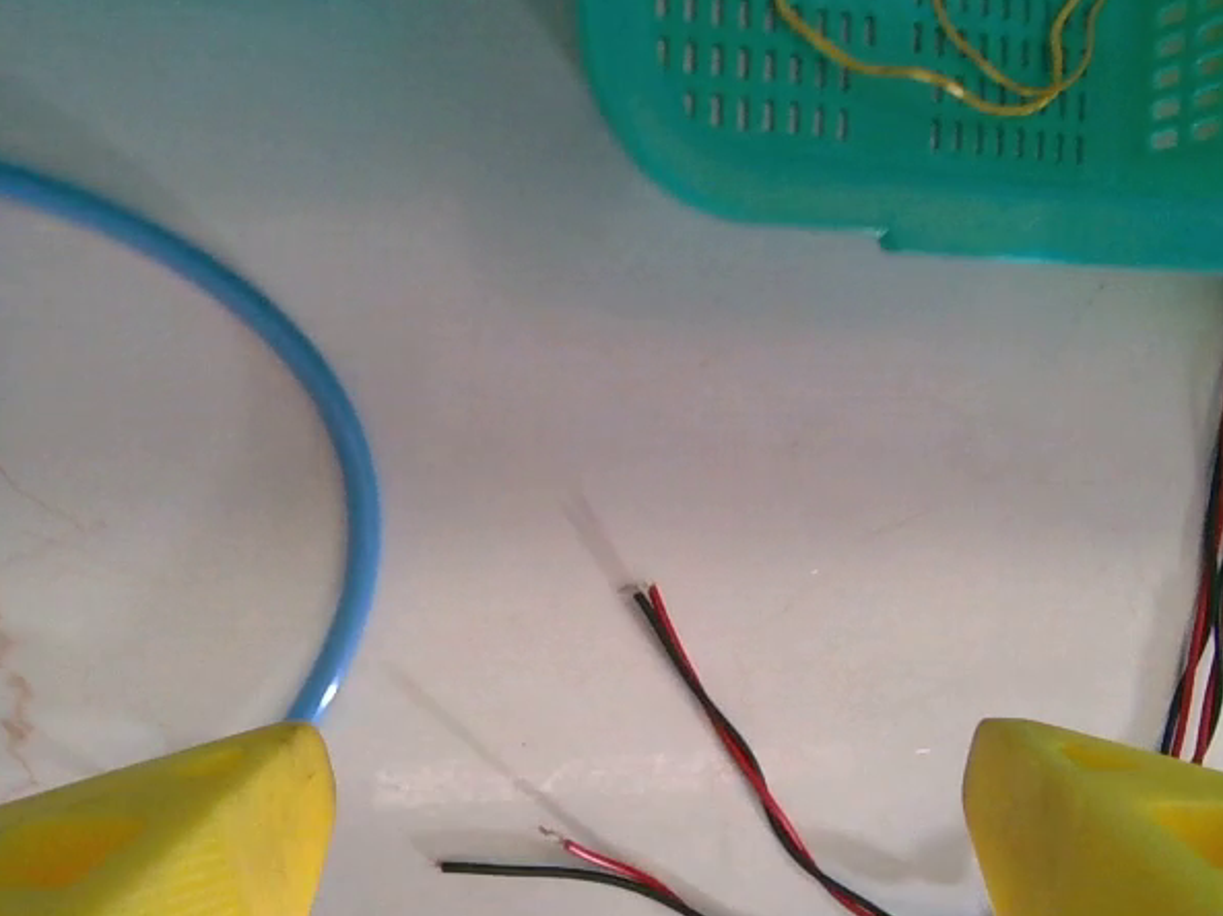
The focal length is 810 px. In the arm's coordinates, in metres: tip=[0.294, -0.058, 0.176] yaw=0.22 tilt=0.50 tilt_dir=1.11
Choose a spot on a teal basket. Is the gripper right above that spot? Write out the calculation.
Teal basket: at (1158, 164)
Spot straight below the gripper: (475, 547)
Offset right in the image: about 0.238 m
Offset up in the image: about 0.123 m
Image right, in the arm's axes = (cos(yaw), sin(yaw)) = (cos(0.22), sin(0.22)) = (0.976, 0.218)
Image up, in the arm's axes = (-sin(yaw), cos(yaw)) = (-0.218, 0.976)
Move = offset right * image right + offset up * image up = 0.238 * (0.976, 0.218) + 0.123 * (-0.218, 0.976) = (0.205, 0.172) m
Target = tip + move = (0.294, -0.058) + (0.205, 0.172) = (0.499, 0.114) m
Distance to move = sqrt(0.205^2 + 0.172^2) = 0.268 m
Lined up (within 0.02 m)? 0.268 >= 0.02, so no
